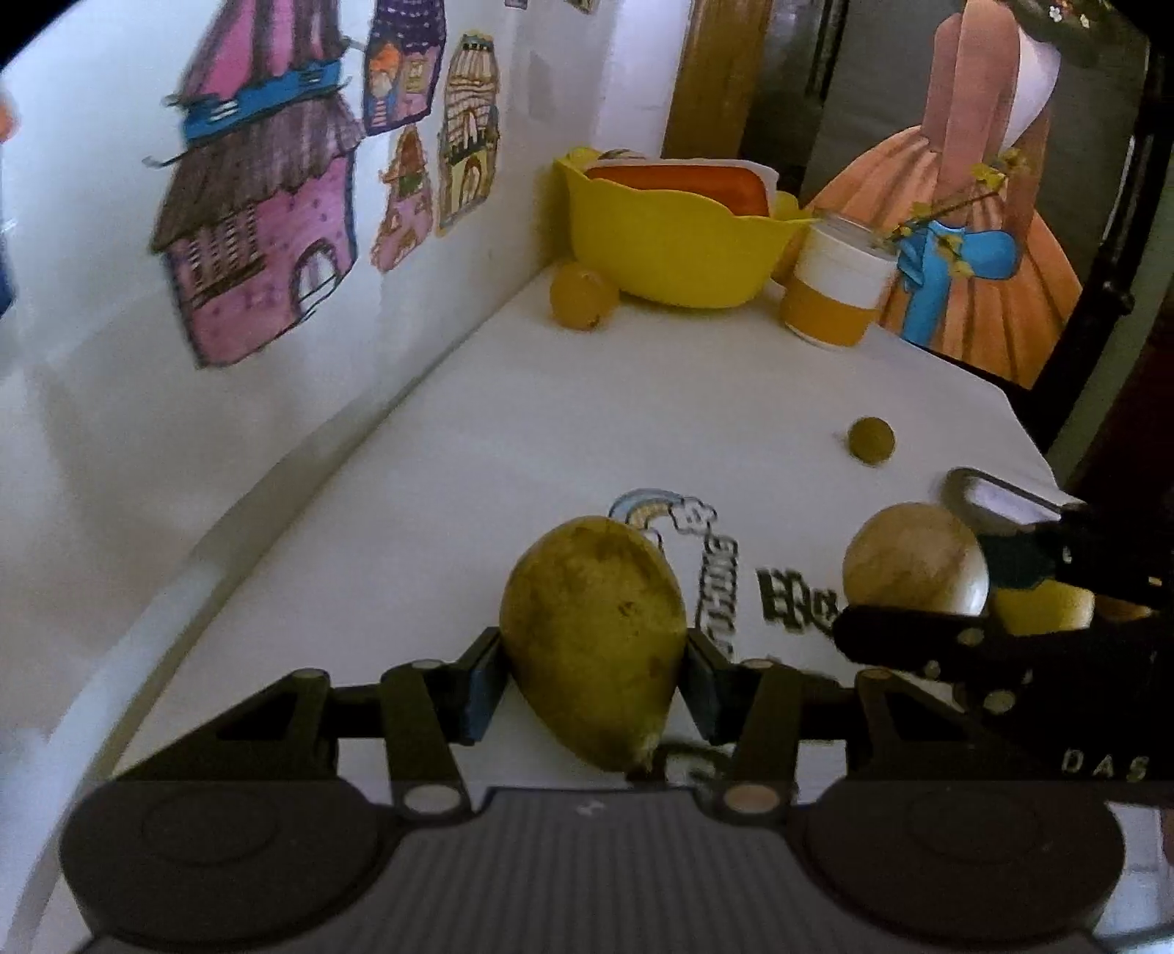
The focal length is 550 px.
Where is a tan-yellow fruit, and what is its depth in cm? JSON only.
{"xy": [593, 607], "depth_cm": 12.8}
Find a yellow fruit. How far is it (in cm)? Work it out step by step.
Pixel: (585, 299)
Opposite edges: (551, 284), (610, 315)
Size in the image = sqrt((610 - 551)^2 + (315 - 284)^2) = 67 px
Physical size: about 4.4 cm
Depth = focal length * physical size / size in the image = 550 * 4.4 / 67 = 36.1 cm
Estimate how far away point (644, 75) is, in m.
0.413
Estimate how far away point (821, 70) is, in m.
0.506
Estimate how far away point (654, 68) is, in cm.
40.7
